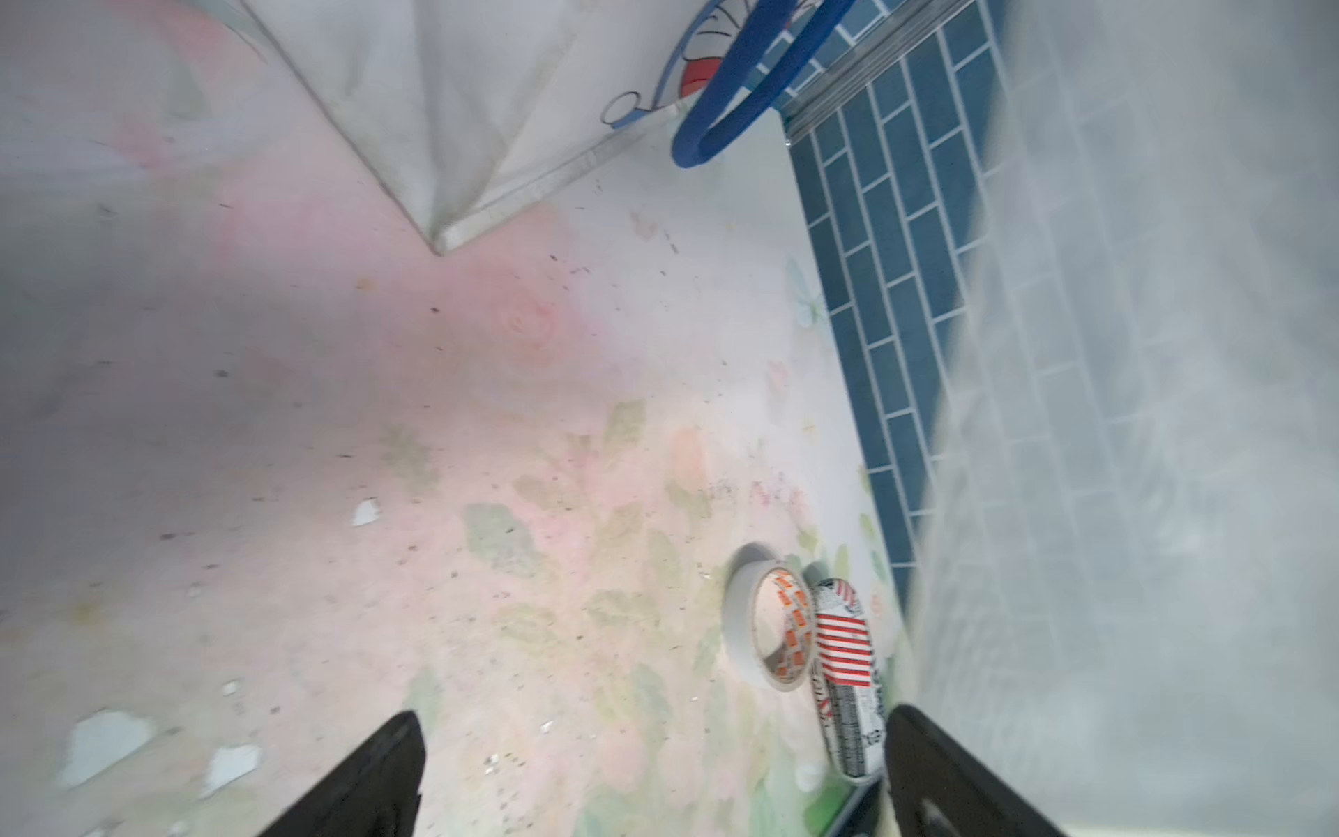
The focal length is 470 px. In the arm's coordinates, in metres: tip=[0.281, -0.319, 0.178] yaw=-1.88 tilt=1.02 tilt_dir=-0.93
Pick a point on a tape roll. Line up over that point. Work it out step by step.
Tape roll: at (768, 623)
Spot straight below the gripper: (401, 654)
Offset right in the image ≈ 0.286 m
Offset up in the image ≈ 0.002 m
Image right, in the arm's axes = (cos(yaw), sin(yaw)) = (cos(-1.88), sin(-1.88)) = (-0.304, -0.953)
Image up, in the arm's axes = (-sin(yaw), cos(yaw)) = (0.953, -0.304)
Move = offset right × image right + offset up × image up = 0.286 × (-0.304, -0.953) + 0.002 × (0.953, -0.304) = (-0.085, -0.273) m
New position = tip + move = (0.281, -0.319) + (-0.085, -0.273) = (0.196, -0.592) m
Length of the move = √((-0.085)² + (-0.273)²) = 0.286 m
Lined up to begin with (within 0.02 m)? 0.286 ≥ 0.02, so no
